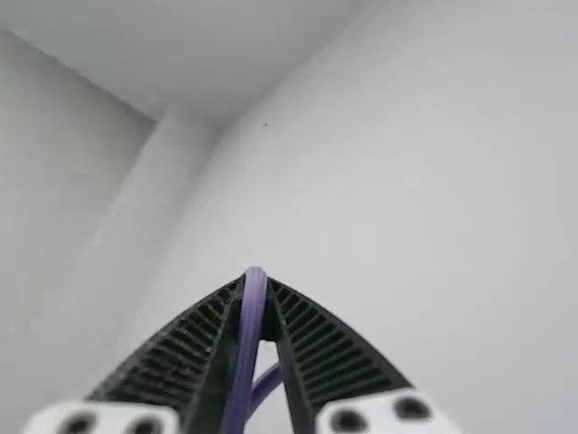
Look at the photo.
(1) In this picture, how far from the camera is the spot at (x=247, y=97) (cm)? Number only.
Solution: 180
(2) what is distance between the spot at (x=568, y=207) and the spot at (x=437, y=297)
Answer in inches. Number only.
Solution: 8
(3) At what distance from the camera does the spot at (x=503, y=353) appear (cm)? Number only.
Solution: 47
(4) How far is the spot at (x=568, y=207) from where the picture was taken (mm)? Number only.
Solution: 484
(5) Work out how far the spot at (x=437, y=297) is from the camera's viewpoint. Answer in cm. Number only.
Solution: 58
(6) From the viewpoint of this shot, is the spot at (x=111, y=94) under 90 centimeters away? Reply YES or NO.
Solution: NO
